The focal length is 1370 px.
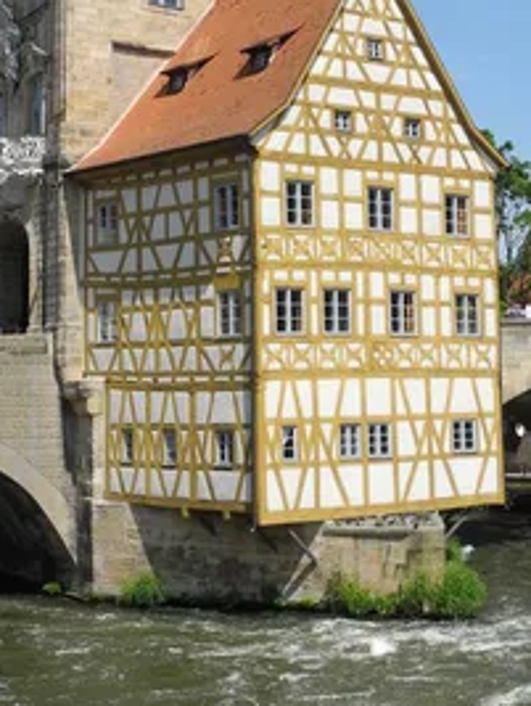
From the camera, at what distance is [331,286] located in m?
22.1

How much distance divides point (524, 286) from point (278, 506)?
84.6 ft

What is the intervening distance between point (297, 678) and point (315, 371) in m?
5.11

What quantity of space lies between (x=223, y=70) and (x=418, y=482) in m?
7.93

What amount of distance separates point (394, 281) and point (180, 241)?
12.0 ft

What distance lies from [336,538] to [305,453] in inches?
59.9

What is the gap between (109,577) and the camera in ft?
79.3

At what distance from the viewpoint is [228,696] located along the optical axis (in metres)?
18.0

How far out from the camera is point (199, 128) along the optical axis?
22.7 metres

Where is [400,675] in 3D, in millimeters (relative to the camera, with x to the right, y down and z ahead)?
(1776, 4219, 18845)

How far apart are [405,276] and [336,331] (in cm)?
182

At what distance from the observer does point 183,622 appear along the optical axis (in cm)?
2229

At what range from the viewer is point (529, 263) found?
4467cm

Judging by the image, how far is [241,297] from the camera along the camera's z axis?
2173 cm

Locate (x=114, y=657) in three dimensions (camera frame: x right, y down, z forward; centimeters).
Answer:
(-215, 429, 2018)

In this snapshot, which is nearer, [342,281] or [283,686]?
[283,686]

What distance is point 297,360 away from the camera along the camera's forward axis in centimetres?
2173

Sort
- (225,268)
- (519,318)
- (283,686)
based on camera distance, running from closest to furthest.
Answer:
(283,686)
(225,268)
(519,318)

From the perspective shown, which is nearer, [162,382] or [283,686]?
[283,686]

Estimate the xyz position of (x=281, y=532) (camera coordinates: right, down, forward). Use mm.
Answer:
(248, 2836, 22435)

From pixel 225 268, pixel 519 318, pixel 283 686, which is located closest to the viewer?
pixel 283 686

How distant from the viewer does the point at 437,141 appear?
78.0 ft
